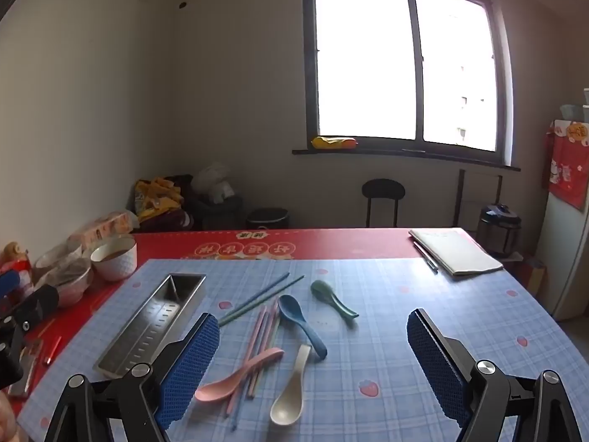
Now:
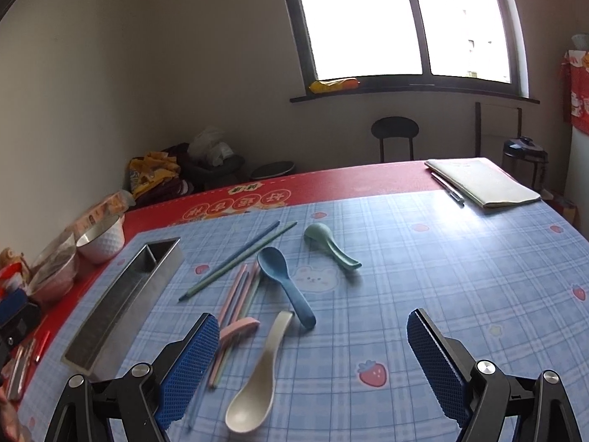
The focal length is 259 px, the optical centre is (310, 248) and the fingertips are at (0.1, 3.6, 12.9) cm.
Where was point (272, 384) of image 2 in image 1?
[301, 394]
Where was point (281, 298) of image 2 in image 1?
[298, 335]
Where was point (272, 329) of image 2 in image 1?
[298, 357]
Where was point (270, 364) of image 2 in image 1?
[299, 381]
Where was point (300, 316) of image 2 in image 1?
[316, 349]
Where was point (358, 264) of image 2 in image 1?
[356, 314]
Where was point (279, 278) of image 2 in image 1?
[297, 320]
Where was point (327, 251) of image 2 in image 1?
[331, 302]
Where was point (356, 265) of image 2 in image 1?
[355, 315]
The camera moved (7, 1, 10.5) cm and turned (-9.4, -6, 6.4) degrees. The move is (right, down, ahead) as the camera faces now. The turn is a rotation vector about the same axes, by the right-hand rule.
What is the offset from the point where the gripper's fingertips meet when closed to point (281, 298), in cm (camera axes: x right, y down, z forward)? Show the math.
In image 1: (298, 335)
Lens distortion: small
With the camera's turn undone = (298, 335) rotated by (9.4, 6, -6.4) degrees = (332, 289)
Parallax in x = 332 − 281 = 51 px
Pixels from centre = 332 − 310 = 22 px
Depth = (focal length × move right − pixels from centre × move ahead) ÷ parallax = (259 × 7 − 22 × 10.5) ÷ 51 = (1813 − 231) ÷ 51 = 1582 ÷ 51 = 31.0 cm
Right of the camera ≈ -3.6 cm
Down from the camera ≈ 6.1 cm
Offset = (right, down, depth) − fingertips = (-3.6, 6.1, 31.0) − (0.1, 3.6, 12.9) = (-3.7, 2.5, 18.1) cm
Between the fingers? no
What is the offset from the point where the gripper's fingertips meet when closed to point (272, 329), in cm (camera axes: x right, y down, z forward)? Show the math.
In image 1: (298, 357)
Lens distortion: small
With the camera's turn undone = (298, 357) rotated by (9.4, 6, -6.4) degrees = (334, 309)
Parallax in x = 334 − 272 = 62 px
Pixels from centre = 334 − 310 = 24 px
Depth = (focal length × move right − pixels from centre × move ahead) ÷ parallax = (259 × 7 − 24 × 10.5) ÷ 62 = (1813 − 252) ÷ 62 = 1561 ÷ 62 = 25.2 cm
Right of the camera ≈ -3.9 cm
Down from the camera ≈ 8.2 cm
Offset = (right, down, depth) − fingertips = (-3.9, 8.2, 25.2) − (0.1, 3.6, 12.9) = (-4.0, 4.6, 12.3) cm
Between the fingers? no
